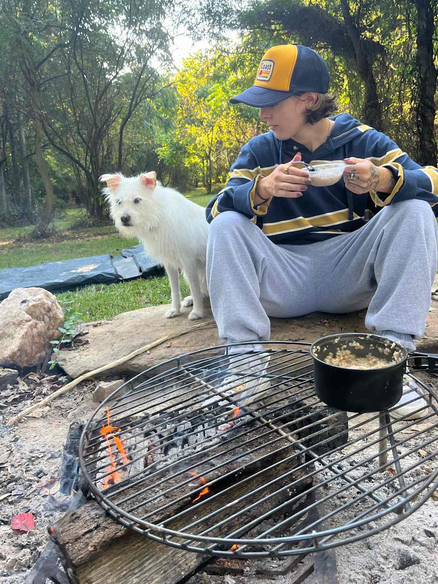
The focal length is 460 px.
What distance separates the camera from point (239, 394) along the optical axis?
1771 mm

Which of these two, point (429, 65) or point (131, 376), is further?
point (429, 65)

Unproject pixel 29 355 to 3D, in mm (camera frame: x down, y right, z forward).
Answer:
(389, -1156, 2789)

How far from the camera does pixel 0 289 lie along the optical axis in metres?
4.98

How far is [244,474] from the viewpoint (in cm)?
137

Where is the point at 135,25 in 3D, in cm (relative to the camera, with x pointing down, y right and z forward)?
(-549, -173, 948)

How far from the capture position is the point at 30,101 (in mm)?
9763

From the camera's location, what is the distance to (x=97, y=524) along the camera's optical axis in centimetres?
114

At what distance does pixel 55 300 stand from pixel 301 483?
220 cm

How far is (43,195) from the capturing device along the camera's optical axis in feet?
46.9

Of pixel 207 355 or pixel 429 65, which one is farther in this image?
pixel 429 65

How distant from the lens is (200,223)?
11.2 feet

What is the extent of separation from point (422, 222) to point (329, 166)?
0.50 metres

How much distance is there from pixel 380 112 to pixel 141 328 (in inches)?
268

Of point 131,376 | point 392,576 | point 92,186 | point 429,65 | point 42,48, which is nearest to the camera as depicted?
point 392,576

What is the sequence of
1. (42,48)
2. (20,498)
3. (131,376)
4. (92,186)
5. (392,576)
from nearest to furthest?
(392,576), (20,498), (131,376), (42,48), (92,186)

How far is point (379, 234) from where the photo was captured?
2123 mm

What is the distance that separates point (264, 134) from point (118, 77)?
910cm

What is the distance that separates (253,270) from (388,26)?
7.23 m

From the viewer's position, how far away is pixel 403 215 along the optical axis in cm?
200

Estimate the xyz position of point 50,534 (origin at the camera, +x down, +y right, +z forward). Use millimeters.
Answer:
(598, -415, 1127)

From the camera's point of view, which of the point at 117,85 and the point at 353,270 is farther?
the point at 117,85

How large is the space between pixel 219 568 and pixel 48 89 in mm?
10913
